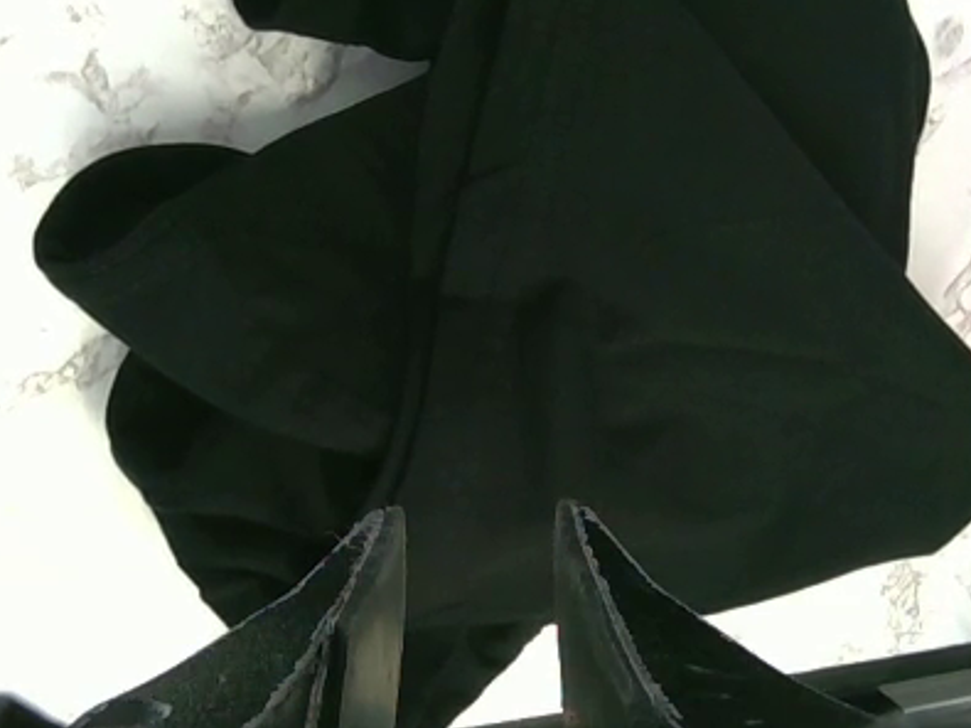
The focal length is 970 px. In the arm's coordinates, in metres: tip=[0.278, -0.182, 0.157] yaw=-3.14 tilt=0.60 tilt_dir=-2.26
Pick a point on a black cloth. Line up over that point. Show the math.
Black cloth: pixel (588, 266)
Where the gripper would land: (306, 318)
Offset right in the image: about 0.068 m
Offset up in the image: about 0.011 m
Image right, in the arm's axes = (cos(yaw), sin(yaw)) = (cos(-3.14), sin(-3.14)) = (-1.000, -0.002)
Image up, in the arm's axes = (-sin(yaw), cos(yaw)) = (0.002, -1.000)
Move = offset right * image right + offset up * image up = 0.068 * (-1.000, -0.002) + 0.011 * (0.002, -1.000) = (-0.068, -0.011) m
New position = tip + move = (0.278, -0.182) + (-0.068, -0.011) = (0.210, -0.193) m
Distance to move = sqrt((-0.068)^2 + (-0.011)^2) = 0.069 m
Lined up to begin with (within 0.02 m)? 0.069 >= 0.02, so no
